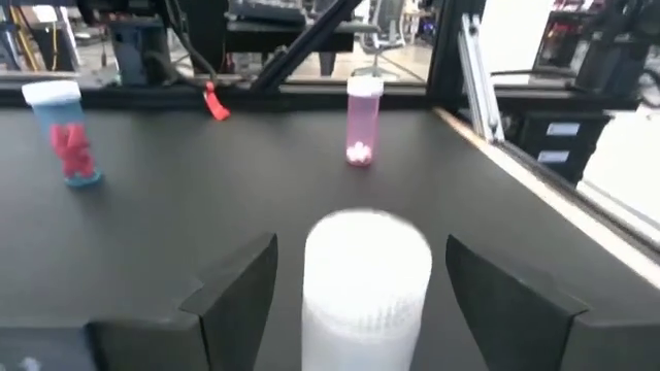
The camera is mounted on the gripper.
Which direction, left or right, do you sweep the white cap @ [54, 92] to get it farther from the gripper, as the camera sees it?
1: left
2: right
1
If a sideways scanning beam hits the pinkish medicine bottle @ [365, 86] after the white cap @ [54, 92], is it travelling toward the left or right?
1: left
2: right
2
